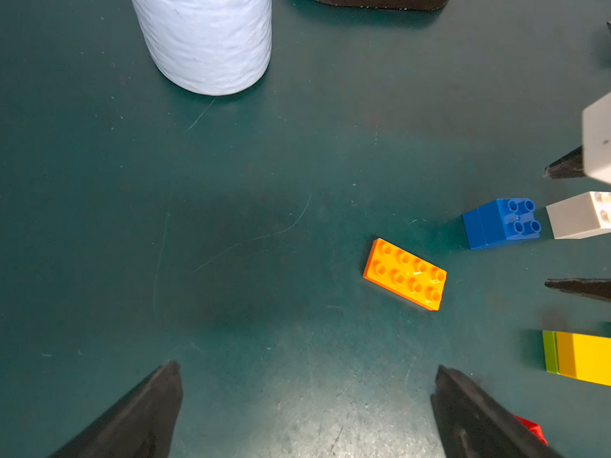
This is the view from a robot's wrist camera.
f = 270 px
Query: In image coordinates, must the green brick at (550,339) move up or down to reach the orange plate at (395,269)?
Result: Up
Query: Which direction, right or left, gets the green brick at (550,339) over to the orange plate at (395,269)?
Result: Left
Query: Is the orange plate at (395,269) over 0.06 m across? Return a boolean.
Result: False
